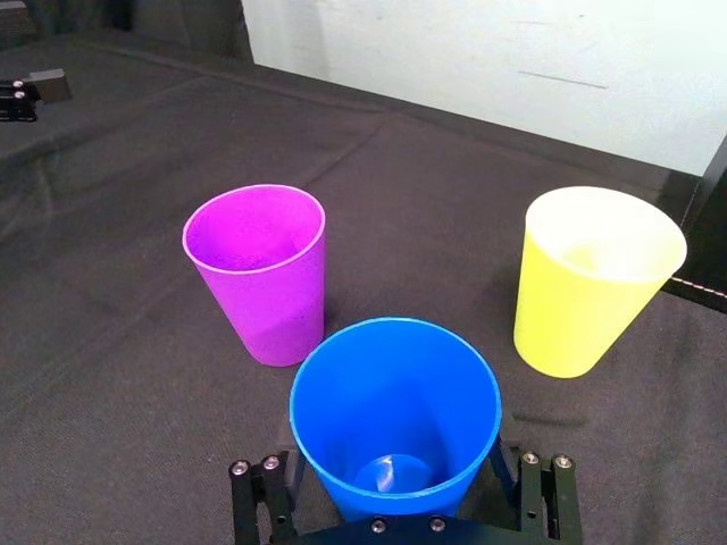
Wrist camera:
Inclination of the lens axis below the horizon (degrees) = 44
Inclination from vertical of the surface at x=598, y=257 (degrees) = 6
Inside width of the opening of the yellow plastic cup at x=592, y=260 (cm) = 5.7
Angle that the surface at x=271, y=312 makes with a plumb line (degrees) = 8
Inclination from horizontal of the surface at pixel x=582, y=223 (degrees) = 85
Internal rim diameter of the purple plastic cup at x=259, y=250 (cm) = 5.9
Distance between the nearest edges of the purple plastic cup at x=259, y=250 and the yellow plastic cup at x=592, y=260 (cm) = 8.6
